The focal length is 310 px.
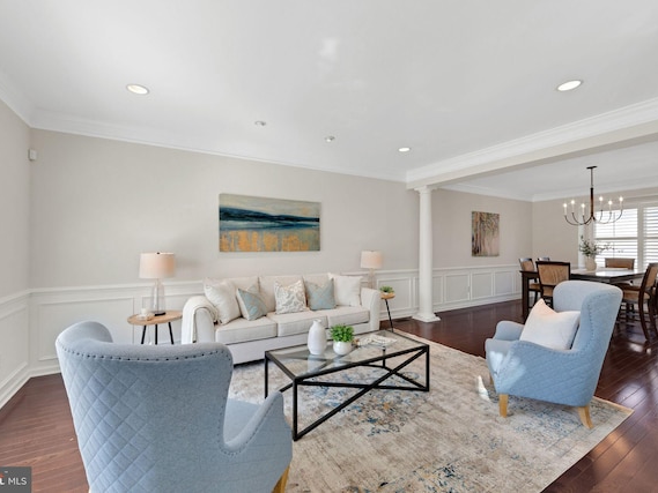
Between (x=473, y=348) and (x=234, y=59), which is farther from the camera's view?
(x=473, y=348)

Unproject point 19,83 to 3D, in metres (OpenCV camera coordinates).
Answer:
(-2.54, -1.34, 2.47)

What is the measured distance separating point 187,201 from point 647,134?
4.73m

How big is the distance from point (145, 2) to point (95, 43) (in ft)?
2.03

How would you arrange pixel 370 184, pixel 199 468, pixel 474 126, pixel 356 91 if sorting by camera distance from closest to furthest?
pixel 199 468 < pixel 356 91 < pixel 474 126 < pixel 370 184

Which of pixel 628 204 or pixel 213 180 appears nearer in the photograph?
pixel 213 180

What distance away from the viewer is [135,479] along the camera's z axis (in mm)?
999

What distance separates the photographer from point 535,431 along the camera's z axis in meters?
2.16

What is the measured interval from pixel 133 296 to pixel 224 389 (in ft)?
9.86

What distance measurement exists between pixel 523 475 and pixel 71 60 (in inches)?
156

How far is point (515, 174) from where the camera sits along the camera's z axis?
18.5 feet

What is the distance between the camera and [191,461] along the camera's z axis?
1024mm

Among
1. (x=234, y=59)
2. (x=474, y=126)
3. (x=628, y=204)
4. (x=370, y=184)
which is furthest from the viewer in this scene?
(x=628, y=204)

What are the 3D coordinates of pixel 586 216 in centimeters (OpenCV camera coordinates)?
(553, -65, 678)

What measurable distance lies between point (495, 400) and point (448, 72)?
8.66ft

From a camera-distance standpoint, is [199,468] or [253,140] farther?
[253,140]

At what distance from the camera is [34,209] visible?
295 centimetres

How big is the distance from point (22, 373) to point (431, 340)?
4.46 metres

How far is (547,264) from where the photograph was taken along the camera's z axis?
15.9 ft

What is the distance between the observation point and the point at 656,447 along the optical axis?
6.65 feet

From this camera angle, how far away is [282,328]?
131 inches

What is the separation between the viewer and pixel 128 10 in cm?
172

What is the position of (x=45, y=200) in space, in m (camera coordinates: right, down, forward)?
(-2.82, -0.46, 3.01)
